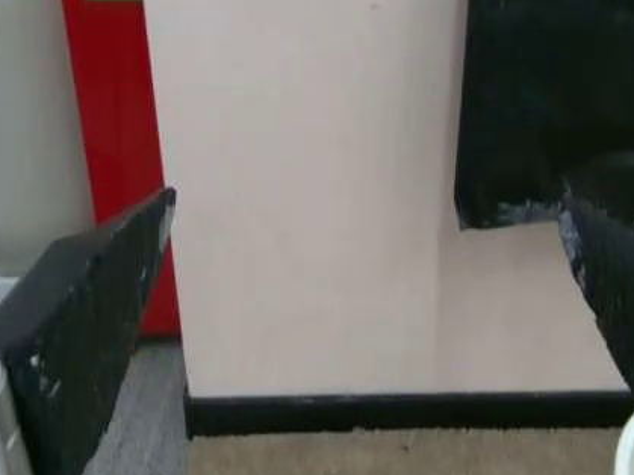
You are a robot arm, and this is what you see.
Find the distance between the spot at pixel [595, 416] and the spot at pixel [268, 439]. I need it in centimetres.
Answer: 51.6 cm
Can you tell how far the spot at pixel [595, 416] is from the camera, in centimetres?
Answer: 77.2 cm
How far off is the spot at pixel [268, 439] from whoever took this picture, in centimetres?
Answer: 77.8 cm
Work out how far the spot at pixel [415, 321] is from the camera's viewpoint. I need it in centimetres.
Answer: 72.2 cm
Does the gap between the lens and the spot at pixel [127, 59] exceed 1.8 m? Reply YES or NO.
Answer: NO
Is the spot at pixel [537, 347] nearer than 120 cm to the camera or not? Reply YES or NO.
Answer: YES
